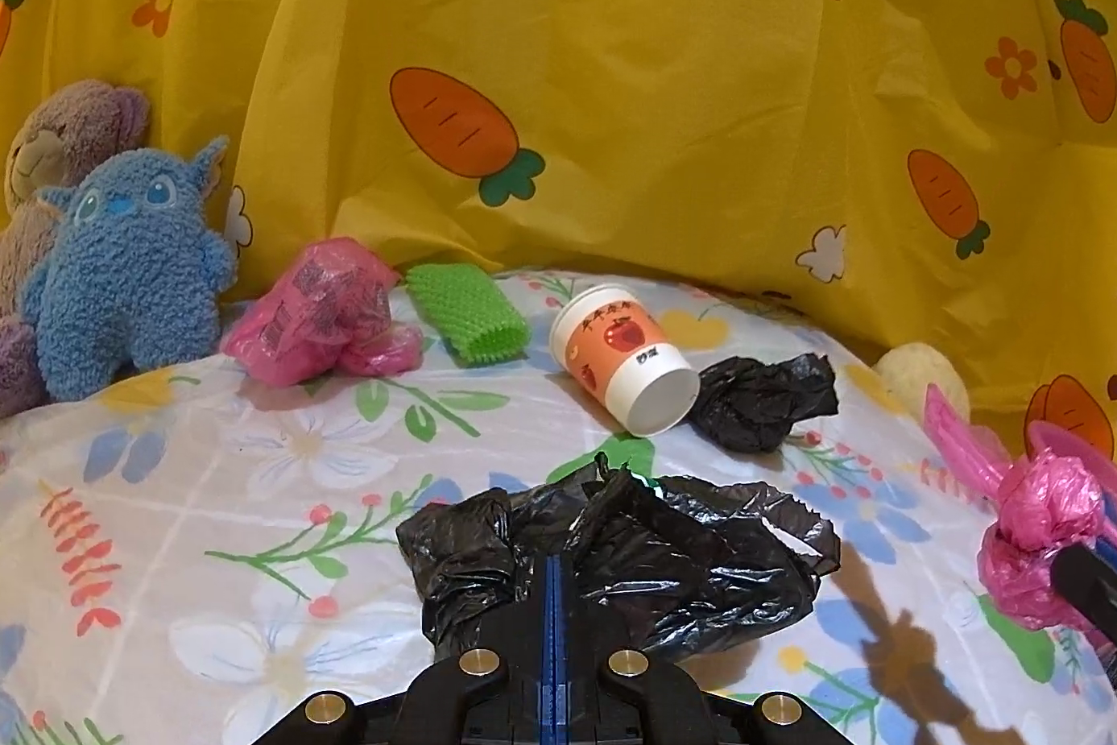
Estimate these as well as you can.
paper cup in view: 1
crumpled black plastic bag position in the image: (680, 570)
